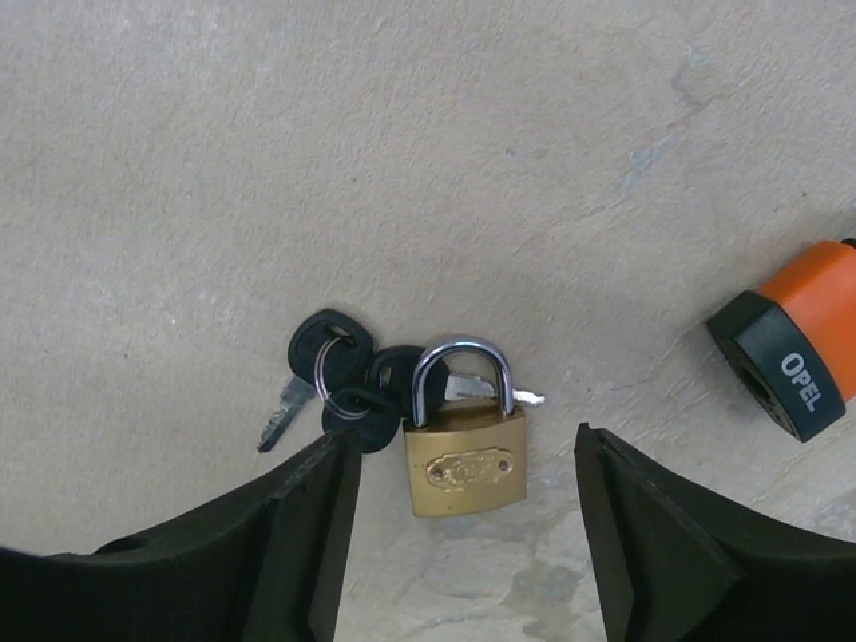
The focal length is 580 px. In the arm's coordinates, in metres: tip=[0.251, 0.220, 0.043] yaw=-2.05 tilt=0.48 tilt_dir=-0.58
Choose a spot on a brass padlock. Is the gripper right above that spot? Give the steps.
Brass padlock: at (466, 463)
Where the gripper would land: (465, 383)
Error right in the picture ≈ -0.001 m
Error up in the picture ≈ -0.023 m
Picture right, in the arm's axes = (cos(yaw), sin(yaw)) = (cos(-2.05), sin(-2.05)) = (-0.461, -0.887)
Picture up, in the arm's axes = (-sin(yaw), cos(yaw)) = (0.887, -0.461)
Move = error right × picture right + error up × picture up = -0.001 × (-0.461, -0.887) + (-0.023) × (0.887, -0.461) = (-0.020, 0.011) m
Target = tip + move = (0.251, 0.220) + (-0.020, 0.011) = (0.231, 0.231) m
Distance to move = √((-0.020)² + 0.011²) = 0.023 m
Lined up (within 0.02 m)? 0.023 ≥ 0.02, so no
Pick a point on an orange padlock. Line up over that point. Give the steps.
Orange padlock: at (823, 341)
Where the gripper would land: (465, 383)
Error right in the picture ≈ 0.097 m
Error up in the picture ≈ 0.018 m
Picture right, in the arm's axes = (cos(yaw), sin(yaw)) = (cos(-2.05), sin(-2.05)) = (-0.461, -0.887)
Picture up, in the arm's axes = (-sin(yaw), cos(yaw)) = (0.887, -0.461)
Move = error right × picture right + error up × picture up = 0.097 × (-0.461, -0.887) + 0.018 × (0.887, -0.461) = (-0.029, -0.094) m
Target = tip + move = (0.251, 0.220) + (-0.029, -0.094) = (0.222, 0.126) m
Distance to move = √((-0.029)² + (-0.094)²) = 0.098 m
Lined up already (within 0.02 m)? 0.098 ≥ 0.02, so no
